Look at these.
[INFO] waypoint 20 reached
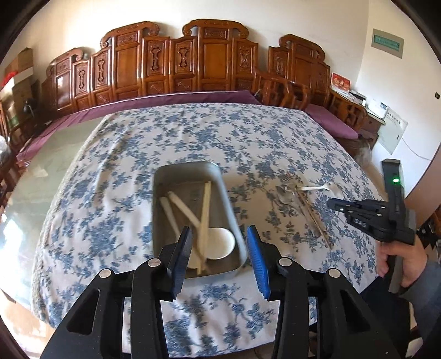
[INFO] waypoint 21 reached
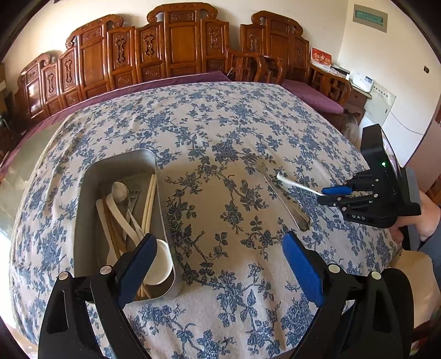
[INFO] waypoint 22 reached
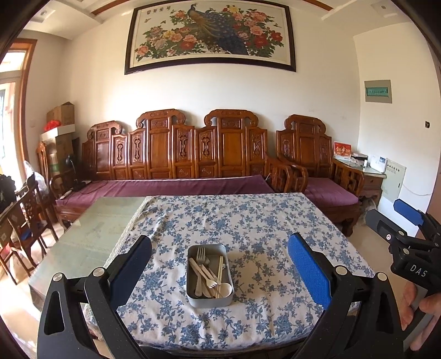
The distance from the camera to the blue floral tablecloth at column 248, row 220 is 0.763 m.
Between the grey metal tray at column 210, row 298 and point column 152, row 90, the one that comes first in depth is the grey metal tray at column 210, row 298.
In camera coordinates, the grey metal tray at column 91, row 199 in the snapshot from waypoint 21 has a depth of 0.206 m.
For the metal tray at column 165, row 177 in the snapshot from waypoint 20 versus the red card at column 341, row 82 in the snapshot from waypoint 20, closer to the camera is the metal tray.
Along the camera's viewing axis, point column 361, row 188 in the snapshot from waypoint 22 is 1.166 m out.
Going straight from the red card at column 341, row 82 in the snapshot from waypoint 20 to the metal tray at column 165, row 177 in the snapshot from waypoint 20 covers 1.976 m.
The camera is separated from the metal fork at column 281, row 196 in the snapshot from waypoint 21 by 0.264 m.
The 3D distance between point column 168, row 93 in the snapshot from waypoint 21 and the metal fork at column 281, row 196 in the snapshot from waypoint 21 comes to 0.511 m.
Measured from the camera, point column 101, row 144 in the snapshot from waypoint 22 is 1.525 m away.
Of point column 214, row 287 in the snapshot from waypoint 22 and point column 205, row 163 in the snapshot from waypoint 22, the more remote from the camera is point column 205, row 163 in the snapshot from waypoint 22.
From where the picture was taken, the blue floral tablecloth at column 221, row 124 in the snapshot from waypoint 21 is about 0.387 m away.
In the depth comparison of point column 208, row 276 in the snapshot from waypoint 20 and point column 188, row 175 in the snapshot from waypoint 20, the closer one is point column 208, row 276 in the snapshot from waypoint 20.
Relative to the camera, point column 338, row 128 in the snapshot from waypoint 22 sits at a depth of 1.587 m.
